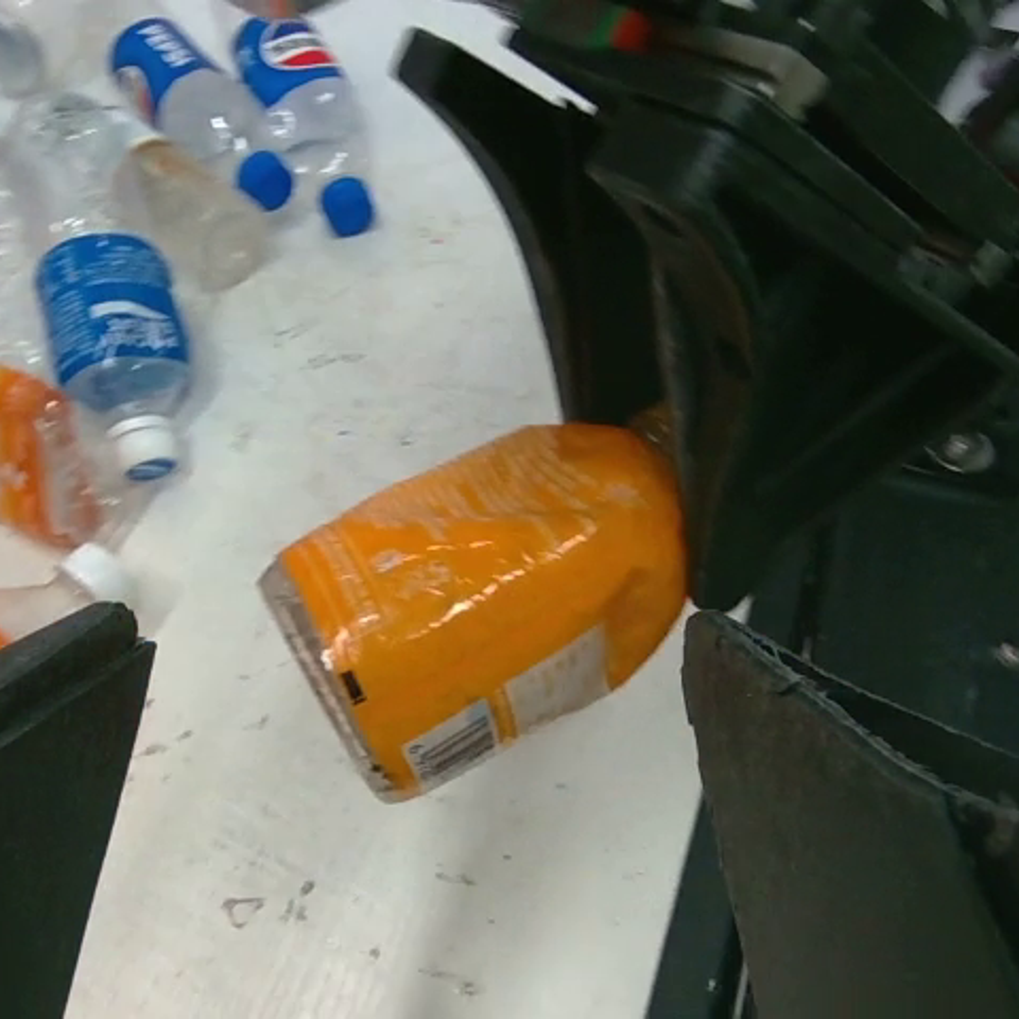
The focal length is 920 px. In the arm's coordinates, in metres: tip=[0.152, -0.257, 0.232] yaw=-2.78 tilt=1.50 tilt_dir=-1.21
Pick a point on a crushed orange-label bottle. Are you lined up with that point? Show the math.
Crushed orange-label bottle: pixel (478, 599)
Spot straight below the gripper: (417, 716)
Error right in the image ≈ 0.013 m
Error up in the image ≈ 0.020 m
Image right, in the arm's axes = (cos(yaw), sin(yaw)) = (cos(-2.78), sin(-2.78)) = (-0.935, -0.354)
Image up, in the arm's axes = (-sin(yaw), cos(yaw)) = (0.354, -0.935)
Move = error right · image right + error up · image up = 0.013 · (-0.935, -0.354) + 0.020 · (0.354, -0.935) = (-0.005, -0.023) m
Target = tip + move = (0.152, -0.257) + (-0.005, -0.023) = (0.147, -0.280) m
Distance to move = √((-0.005)² + (-0.023)²) = 0.024 m
Lined up (within 0.02 m)? 0.024 ≥ 0.02, so no
